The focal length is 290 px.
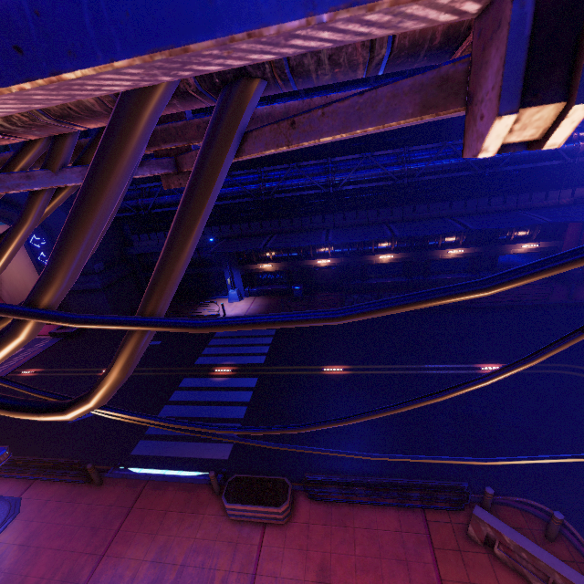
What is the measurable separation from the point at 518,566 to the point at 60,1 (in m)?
12.2

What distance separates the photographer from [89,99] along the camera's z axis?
1641 mm

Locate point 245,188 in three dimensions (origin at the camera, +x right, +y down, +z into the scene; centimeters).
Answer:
(-340, -763, 2152)

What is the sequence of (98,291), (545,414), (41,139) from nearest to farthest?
1. (41,139)
2. (545,414)
3. (98,291)

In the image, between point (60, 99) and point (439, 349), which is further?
point (439, 349)

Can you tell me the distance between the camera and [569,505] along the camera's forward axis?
9023 millimetres

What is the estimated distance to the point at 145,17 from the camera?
2.31ft

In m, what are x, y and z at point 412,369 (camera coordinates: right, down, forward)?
(6.43, 4.10, 15.54)

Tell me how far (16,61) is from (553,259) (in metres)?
2.16

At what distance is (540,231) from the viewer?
2136cm

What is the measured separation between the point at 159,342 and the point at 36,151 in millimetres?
21289

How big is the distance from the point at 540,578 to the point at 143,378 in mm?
18630

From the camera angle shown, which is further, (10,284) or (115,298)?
(10,284)

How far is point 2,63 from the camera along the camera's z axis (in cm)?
79

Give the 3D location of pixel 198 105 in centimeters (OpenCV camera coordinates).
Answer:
(-59, -117, 184)

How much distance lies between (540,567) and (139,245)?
2961 centimetres

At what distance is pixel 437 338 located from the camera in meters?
17.7

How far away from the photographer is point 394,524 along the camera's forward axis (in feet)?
29.5

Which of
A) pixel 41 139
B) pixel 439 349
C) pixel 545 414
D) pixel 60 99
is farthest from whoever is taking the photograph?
pixel 439 349

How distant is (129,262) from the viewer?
88.8 feet

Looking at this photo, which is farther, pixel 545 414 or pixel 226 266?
pixel 226 266

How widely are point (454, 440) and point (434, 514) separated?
10.8 feet

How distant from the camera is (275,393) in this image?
1516cm
